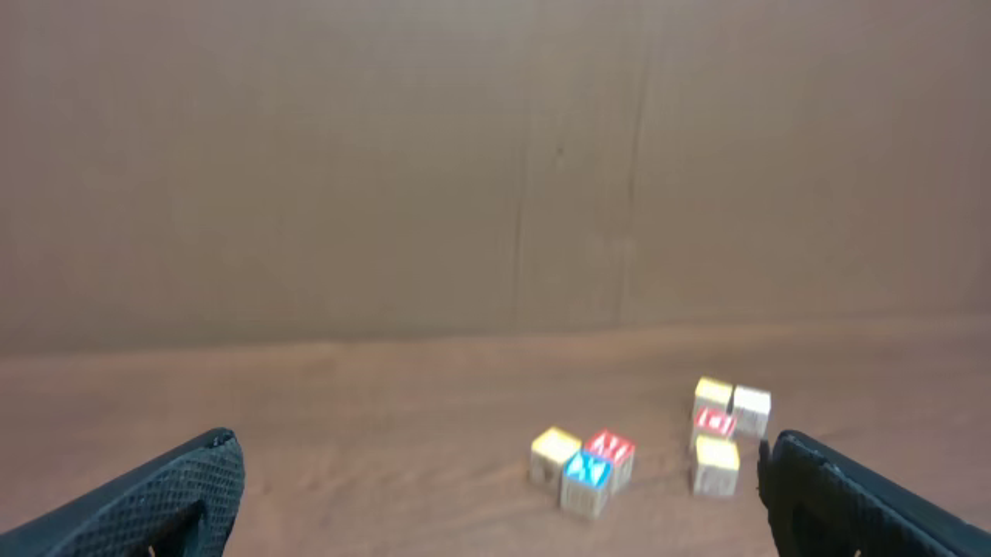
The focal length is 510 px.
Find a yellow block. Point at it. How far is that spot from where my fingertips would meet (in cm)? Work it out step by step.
Where the fingertips would meet: at (492, 457), depth ~ 9.5 cm
Yellow block: at (555, 446), depth ~ 39.8 cm
Forward = object depth - fingertip depth = 39.8 - 9.5 = 30.3 cm
Right of the fingertips ~ 4.6 cm
Down from the fingertips ~ 9.8 cm
Total distance = sqrt(forward**2 + right**2 + down**2) = sqrt(30.3**2 + 4.6**2 + 9.8**2) = 32.2 cm
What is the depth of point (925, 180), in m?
0.711
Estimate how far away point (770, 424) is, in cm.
48.5
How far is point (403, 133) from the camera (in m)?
0.576
